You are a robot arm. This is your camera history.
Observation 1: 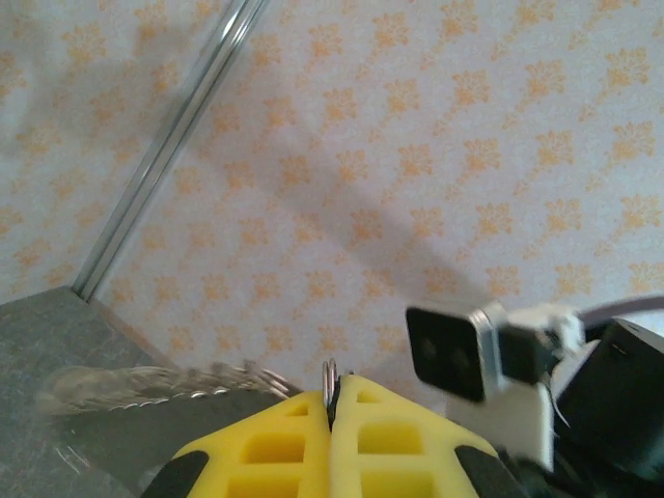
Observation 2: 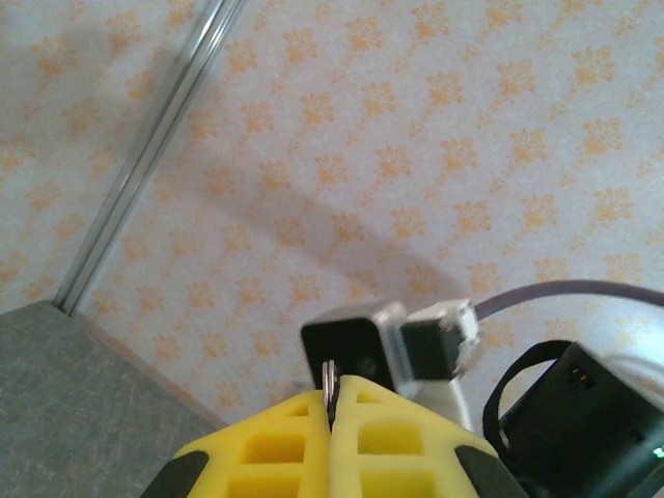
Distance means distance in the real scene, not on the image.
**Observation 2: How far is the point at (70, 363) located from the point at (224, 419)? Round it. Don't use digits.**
Twenty-seven centimetres.

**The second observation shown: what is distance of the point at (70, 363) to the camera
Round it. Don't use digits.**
Sixty-two centimetres.

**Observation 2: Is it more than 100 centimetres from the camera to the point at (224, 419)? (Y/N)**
N.

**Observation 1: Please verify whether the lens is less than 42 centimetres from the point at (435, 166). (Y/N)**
N.

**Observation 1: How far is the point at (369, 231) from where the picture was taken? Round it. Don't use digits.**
Sixty-four centimetres.

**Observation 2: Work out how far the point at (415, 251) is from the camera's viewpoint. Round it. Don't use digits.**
Sixty-three centimetres.

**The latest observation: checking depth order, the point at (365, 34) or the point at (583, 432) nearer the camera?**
The point at (583, 432).

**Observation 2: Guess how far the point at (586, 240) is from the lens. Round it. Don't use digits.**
Fifty-eight centimetres.

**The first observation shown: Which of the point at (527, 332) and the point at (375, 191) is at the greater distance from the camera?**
The point at (375, 191).

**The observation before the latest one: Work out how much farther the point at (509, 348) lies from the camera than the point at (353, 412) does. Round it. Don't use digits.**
Ten centimetres.

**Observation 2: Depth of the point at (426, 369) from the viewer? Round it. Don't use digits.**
Seventeen centimetres.

